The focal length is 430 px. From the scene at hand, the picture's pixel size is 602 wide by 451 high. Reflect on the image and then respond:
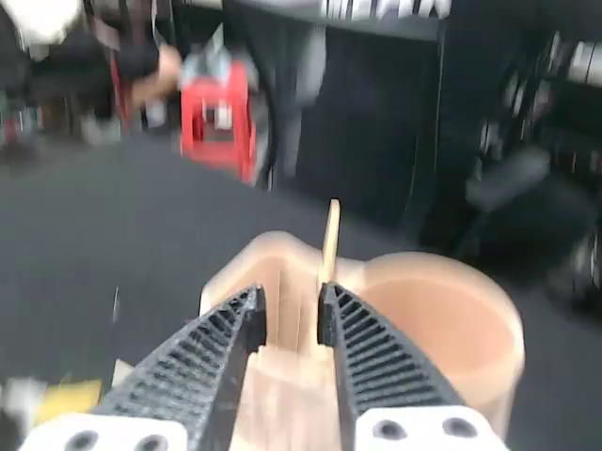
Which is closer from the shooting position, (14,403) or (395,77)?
(14,403)

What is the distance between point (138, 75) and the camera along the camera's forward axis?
1.43m

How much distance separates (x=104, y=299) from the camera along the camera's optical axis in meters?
0.41

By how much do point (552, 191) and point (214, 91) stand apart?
98.5cm

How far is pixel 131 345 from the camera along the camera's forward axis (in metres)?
0.37

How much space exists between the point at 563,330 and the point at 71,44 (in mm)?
1436

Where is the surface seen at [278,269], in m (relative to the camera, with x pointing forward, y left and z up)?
(0.261, 0.010, -0.031)

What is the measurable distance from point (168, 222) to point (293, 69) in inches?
12.70

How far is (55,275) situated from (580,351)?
19.61 inches

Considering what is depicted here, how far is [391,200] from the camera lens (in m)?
0.70

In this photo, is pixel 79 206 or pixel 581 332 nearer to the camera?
pixel 581 332

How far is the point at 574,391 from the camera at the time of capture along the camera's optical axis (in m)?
0.35

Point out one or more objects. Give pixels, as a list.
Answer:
- chopstick (330,234)
- cup (441,316)

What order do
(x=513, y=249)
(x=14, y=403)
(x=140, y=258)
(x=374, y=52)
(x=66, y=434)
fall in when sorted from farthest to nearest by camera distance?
(x=513, y=249) → (x=374, y=52) → (x=140, y=258) → (x=14, y=403) → (x=66, y=434)

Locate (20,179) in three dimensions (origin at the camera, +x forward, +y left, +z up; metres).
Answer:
(0.545, 0.350, 0.050)

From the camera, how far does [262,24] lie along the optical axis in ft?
2.09

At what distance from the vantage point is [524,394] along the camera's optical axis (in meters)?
0.35

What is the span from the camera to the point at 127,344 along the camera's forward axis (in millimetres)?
370
